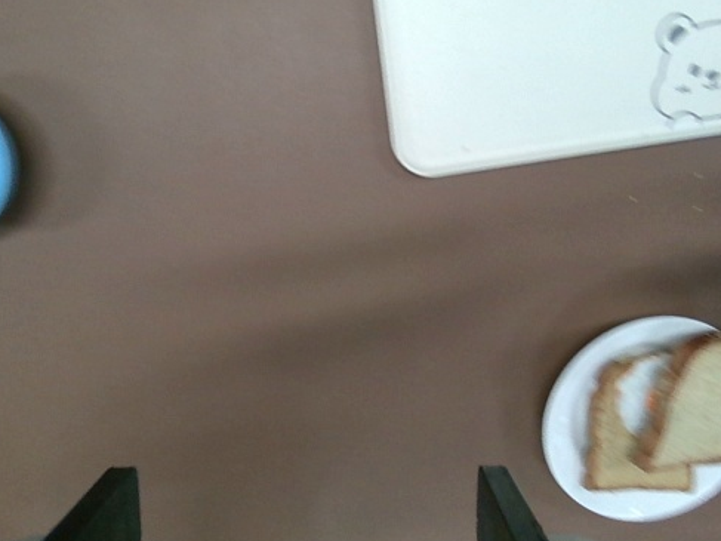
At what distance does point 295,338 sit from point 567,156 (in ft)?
1.024

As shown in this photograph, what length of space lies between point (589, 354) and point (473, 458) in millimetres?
162

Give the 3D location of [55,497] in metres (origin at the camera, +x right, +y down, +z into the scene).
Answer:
(-0.312, 0.232, 0.577)

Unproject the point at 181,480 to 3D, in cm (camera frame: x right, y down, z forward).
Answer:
(-18.4, 21.6, 58.5)

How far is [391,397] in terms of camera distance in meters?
0.585

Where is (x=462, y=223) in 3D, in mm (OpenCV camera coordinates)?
(97, -45, 548)

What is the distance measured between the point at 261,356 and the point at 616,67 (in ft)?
1.409

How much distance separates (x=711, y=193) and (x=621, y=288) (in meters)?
0.125

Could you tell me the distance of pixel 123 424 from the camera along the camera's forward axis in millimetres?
565

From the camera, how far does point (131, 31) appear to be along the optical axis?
0.479 meters

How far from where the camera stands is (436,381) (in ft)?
1.921

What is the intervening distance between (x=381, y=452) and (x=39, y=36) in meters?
0.503

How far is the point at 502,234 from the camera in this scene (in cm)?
55.5

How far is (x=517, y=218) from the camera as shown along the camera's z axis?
0.553m

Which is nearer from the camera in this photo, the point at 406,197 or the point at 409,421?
the point at 406,197

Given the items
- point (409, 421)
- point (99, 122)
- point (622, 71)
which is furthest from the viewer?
point (409, 421)

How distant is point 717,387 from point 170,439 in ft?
1.752

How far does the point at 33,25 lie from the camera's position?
1.544 ft

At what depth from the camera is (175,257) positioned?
1.738 feet

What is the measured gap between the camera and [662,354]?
57.7 centimetres

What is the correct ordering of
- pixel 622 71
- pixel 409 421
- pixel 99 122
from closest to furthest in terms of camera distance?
pixel 99 122, pixel 622 71, pixel 409 421

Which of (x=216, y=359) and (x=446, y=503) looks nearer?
(x=216, y=359)

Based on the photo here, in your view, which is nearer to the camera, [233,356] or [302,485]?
[233,356]
